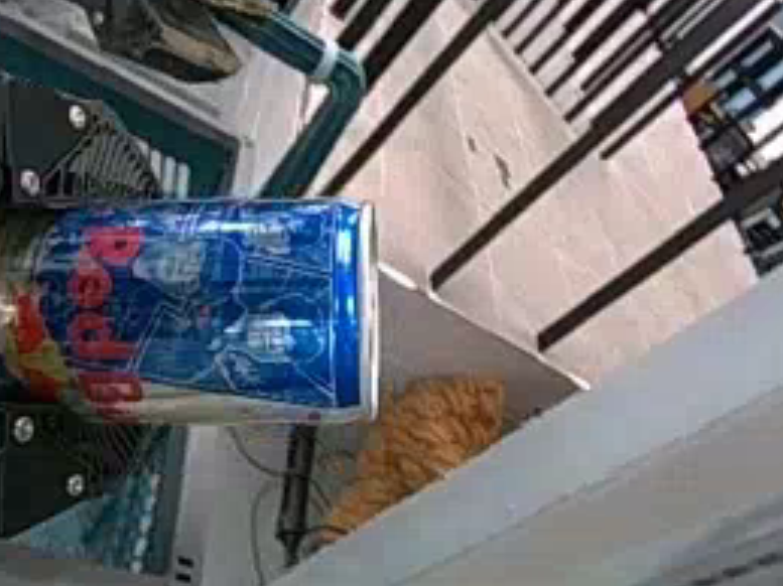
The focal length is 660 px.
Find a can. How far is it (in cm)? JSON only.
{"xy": [179, 312], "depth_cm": 13.8}
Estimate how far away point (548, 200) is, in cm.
188.2
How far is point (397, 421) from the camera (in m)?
1.302
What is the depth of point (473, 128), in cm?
187.1
